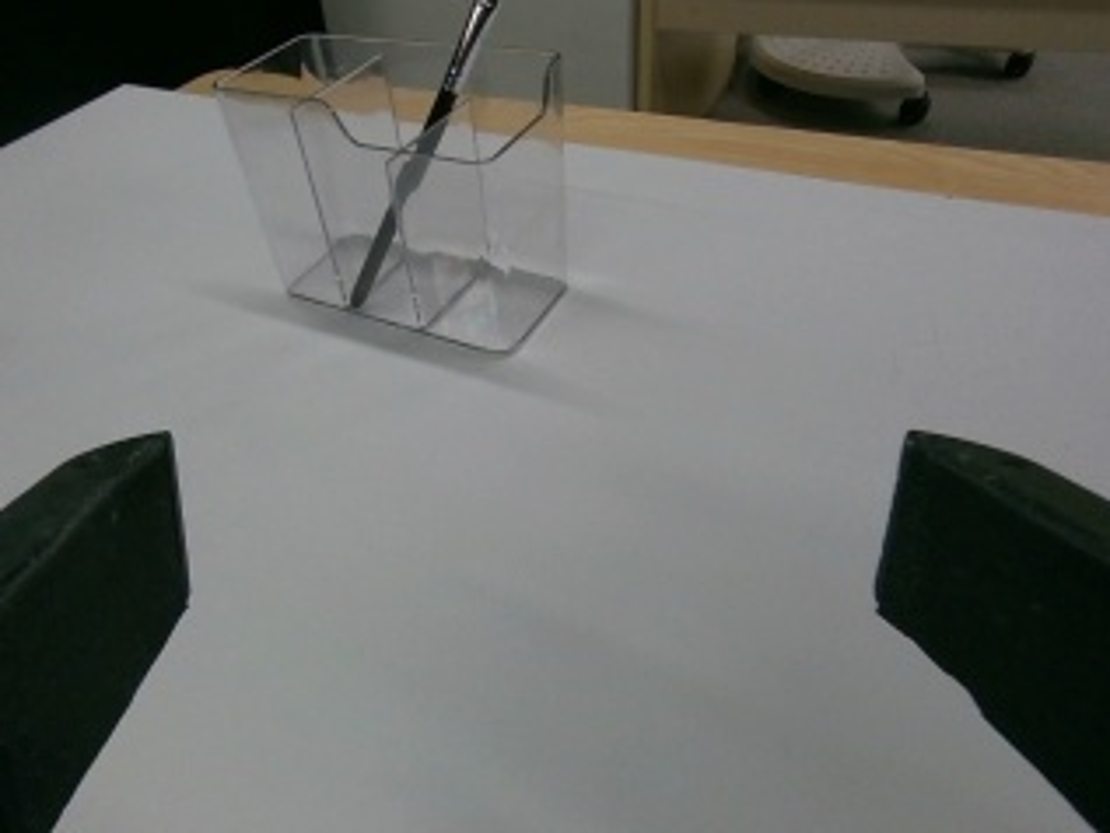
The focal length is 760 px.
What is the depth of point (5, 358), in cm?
36.0
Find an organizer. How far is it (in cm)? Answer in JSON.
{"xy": [323, 106], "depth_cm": 27.3}
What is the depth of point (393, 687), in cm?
21.4
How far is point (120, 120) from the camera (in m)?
0.569
